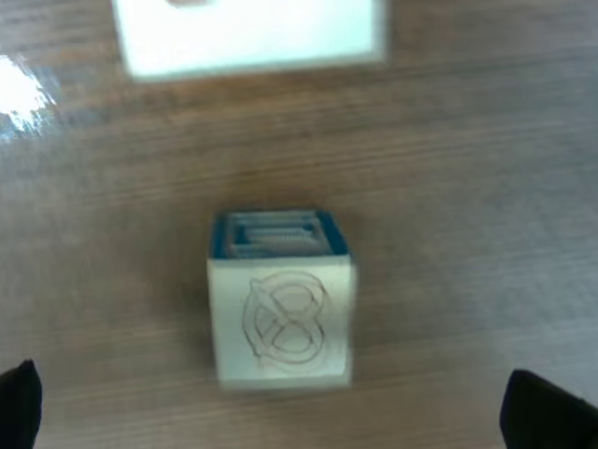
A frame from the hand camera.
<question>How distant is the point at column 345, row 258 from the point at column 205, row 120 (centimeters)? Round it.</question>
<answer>approximately 5cm</answer>
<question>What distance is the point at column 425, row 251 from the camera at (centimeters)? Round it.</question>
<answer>approximately 13cm</answer>
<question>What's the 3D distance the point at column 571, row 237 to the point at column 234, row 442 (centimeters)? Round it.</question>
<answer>approximately 11cm</answer>
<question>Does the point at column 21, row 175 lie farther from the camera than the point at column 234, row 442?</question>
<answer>no</answer>
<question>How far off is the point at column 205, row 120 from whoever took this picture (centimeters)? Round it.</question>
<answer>approximately 11cm</answer>
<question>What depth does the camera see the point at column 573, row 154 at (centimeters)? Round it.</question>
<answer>approximately 13cm</answer>
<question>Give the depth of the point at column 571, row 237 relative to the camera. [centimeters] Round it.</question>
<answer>approximately 14cm</answer>
